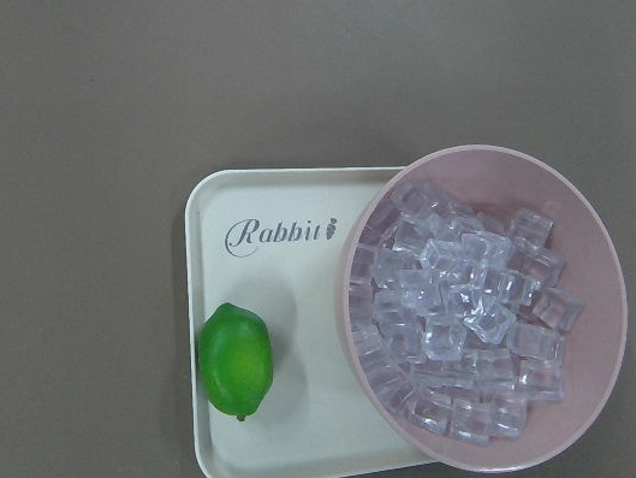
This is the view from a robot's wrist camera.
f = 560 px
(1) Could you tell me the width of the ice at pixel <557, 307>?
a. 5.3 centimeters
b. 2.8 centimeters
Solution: b.
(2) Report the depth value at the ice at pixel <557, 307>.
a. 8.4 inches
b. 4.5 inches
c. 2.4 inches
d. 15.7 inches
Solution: d.
